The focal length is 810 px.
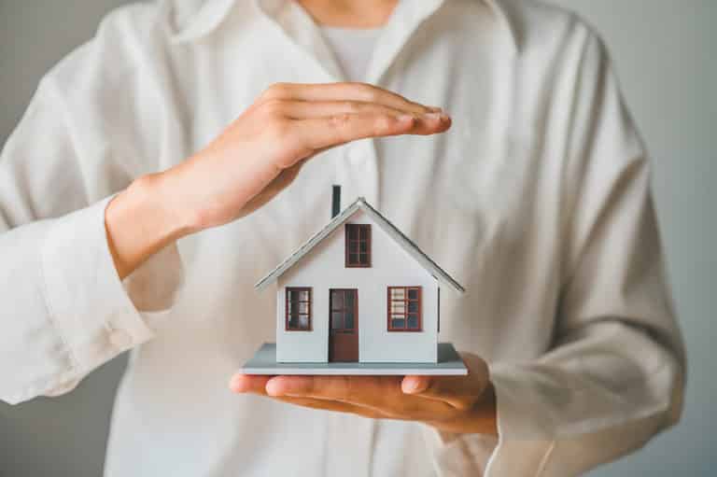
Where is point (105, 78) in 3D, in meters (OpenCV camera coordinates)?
(-0.23, -0.14, 0.73)

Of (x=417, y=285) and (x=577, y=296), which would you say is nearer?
(x=417, y=285)

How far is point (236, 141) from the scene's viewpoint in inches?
20.5

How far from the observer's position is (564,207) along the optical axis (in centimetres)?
78

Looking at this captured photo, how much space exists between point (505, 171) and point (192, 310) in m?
0.31

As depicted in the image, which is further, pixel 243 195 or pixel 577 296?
pixel 577 296

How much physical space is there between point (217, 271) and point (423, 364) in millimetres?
262

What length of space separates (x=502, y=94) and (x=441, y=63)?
68mm

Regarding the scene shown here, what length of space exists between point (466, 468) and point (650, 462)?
42 cm

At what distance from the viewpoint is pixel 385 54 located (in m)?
0.72

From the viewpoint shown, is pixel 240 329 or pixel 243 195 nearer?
pixel 243 195

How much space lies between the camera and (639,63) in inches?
39.5

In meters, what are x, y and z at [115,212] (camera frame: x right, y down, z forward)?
(-0.17, -0.02, 0.57)

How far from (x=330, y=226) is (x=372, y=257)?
0.04 metres

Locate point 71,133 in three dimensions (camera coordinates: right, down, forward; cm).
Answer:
(-25, -9, 70)

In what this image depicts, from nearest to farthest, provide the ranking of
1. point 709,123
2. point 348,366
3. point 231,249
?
point 348,366 → point 231,249 → point 709,123

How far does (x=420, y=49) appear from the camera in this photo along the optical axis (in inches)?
29.7

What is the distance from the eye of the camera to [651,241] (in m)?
0.80

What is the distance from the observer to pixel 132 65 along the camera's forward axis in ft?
2.43

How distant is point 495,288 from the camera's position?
750 millimetres

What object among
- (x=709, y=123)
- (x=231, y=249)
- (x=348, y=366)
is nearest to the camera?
(x=348, y=366)

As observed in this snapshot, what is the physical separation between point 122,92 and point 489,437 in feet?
1.45

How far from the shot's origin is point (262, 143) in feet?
1.66
